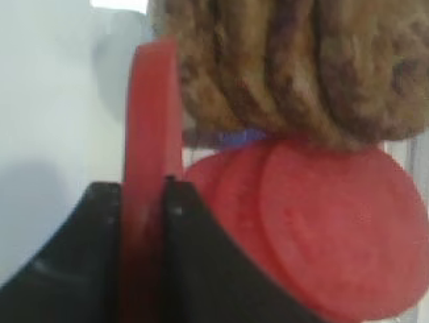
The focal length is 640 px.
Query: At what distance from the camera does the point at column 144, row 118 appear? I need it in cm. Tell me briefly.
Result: Roughly 11.9 cm.
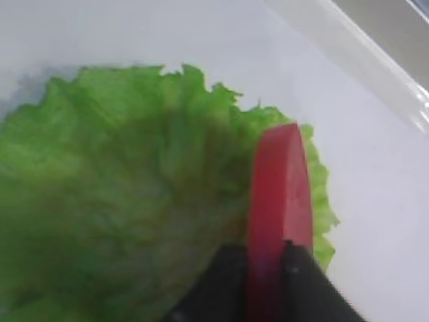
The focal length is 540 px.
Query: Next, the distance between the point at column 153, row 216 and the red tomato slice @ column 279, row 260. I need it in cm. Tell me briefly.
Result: Straight line: 7.9 cm.
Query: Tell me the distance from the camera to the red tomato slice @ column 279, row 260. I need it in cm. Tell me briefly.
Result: Maybe 10.9 cm.
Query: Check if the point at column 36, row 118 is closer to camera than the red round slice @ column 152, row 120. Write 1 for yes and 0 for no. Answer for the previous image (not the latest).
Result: 0
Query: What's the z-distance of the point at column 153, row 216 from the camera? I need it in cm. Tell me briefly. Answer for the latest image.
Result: Estimated at 18.1 cm.
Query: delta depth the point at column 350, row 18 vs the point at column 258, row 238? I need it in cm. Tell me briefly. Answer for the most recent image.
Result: Roughly 9.8 cm.
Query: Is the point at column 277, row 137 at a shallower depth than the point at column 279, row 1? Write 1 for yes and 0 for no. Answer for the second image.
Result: 1
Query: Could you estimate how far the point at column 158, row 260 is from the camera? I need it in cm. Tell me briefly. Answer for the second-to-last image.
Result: 10.8 cm or so.
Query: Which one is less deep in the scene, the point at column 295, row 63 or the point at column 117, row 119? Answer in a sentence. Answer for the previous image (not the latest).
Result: I'd say the point at column 295, row 63.
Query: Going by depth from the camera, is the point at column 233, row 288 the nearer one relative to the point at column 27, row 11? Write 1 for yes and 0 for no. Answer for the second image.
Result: 1
